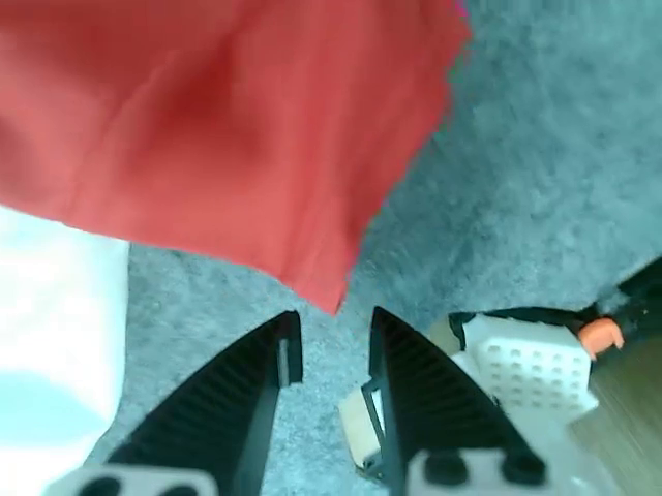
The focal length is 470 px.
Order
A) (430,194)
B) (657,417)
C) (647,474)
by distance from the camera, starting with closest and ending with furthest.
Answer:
1. (430,194)
2. (657,417)
3. (647,474)

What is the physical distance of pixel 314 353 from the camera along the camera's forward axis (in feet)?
0.663

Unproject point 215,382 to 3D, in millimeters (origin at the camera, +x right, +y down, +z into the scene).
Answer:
(-25, 29, 101)

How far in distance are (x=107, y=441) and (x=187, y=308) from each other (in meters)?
0.087

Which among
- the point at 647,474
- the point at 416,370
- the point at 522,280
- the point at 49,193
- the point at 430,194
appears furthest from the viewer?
the point at 647,474

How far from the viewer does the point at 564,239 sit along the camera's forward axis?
0.191 meters

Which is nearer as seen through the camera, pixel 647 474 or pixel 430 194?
pixel 430 194

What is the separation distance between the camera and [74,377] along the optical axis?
0.156m

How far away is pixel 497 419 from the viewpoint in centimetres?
9.0

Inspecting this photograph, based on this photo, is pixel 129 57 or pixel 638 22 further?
pixel 638 22

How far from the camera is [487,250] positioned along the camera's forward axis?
7.42 inches

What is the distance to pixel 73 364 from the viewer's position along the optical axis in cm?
15.5

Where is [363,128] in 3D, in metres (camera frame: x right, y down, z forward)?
(0.010, -0.038, 0.144)

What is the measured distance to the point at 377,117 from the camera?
0.144 m

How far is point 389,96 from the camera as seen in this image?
0.467ft

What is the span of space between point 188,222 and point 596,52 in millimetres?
141

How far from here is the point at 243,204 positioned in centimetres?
14.4

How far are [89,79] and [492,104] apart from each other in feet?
0.398

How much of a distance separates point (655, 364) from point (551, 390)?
0.073m

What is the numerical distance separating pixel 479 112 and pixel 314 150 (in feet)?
0.193

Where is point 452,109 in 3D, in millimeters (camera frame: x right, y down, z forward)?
(41, -47, 156)

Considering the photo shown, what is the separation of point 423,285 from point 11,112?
5.81 inches
